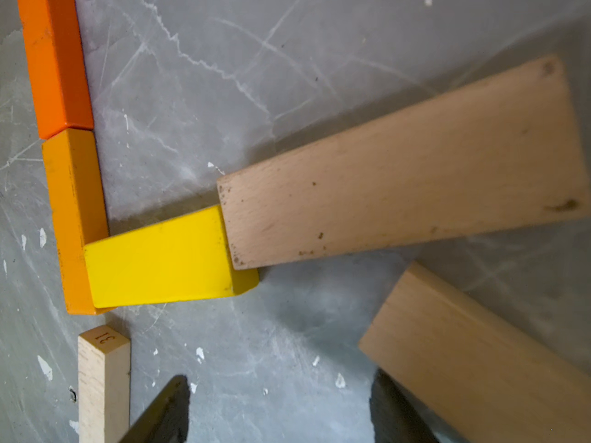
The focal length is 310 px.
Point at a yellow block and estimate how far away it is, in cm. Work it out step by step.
Pixel: (168, 261)
Endpoints: (156, 223), (179, 300)
Span in the image = sqrt((179 - 156)^2 + (300 - 223)^2) = 80 px
True span: about 3.0 cm
Depth = focal length * true span / span in the image = 310 * 3.0 / 80 = 11.6 cm
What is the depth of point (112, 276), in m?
0.141
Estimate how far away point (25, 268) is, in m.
0.224
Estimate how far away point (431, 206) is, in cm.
7.4
